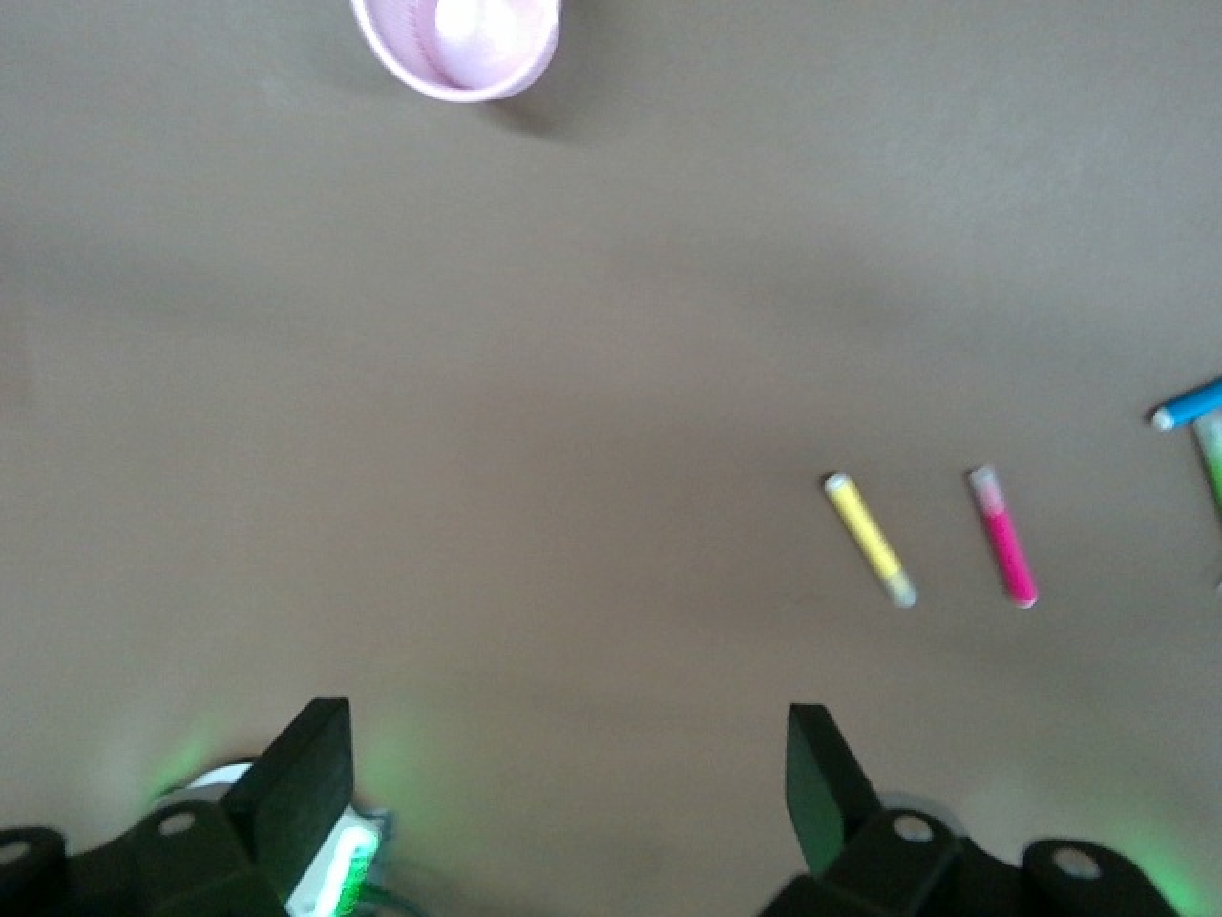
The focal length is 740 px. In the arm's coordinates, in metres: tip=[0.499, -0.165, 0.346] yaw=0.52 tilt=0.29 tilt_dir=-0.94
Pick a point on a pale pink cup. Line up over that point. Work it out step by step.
Pale pink cup: pixel (455, 48)
Where the gripper would land: (581, 365)
Offset right in the image ≈ -0.062 m
Offset up in the image ≈ 0.183 m
Image right, in the arm's axes = (cos(yaw), sin(yaw)) = (cos(0.52), sin(0.52)) = (0.868, 0.497)
Image up, in the arm's axes = (-sin(yaw), cos(yaw)) = (-0.497, 0.868)
Move = offset right × image right + offset up × image up = -0.062 × (0.868, 0.497) + 0.183 × (-0.497, 0.868) = (-0.145, 0.128) m
Target = tip + move = (0.499, -0.165) + (-0.145, 0.128) = (0.354, -0.037) m
Length of the move = √((-0.145)² + 0.128²) = 0.193 m
Lined up to begin with (within 0.02 m)? 0.193 ≥ 0.02, so no
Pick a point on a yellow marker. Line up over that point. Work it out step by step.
Yellow marker: pixel (842, 491)
Where the gripper would land: (581, 365)
Offset right in the image ≈ 0.183 m
Offset up in the image ≈ -0.097 m
Image right, in the arm's axes = (cos(yaw), sin(yaw)) = (cos(0.52), sin(0.52)) = (0.868, 0.497)
Image up, in the arm's axes = (-sin(yaw), cos(yaw)) = (-0.497, 0.868)
Move = offset right × image right + offset up × image up = 0.183 × (0.868, 0.497) + (-0.097) × (-0.497, 0.868) = (0.207, 0.007) m
Target = tip + move = (0.499, -0.165) + (0.207, 0.007) = (0.706, -0.158) m
Length of the move = √(0.207² + 0.007²) = 0.207 m
Lined up to begin with (within 0.02 m)? 0.207 ≥ 0.02, so no
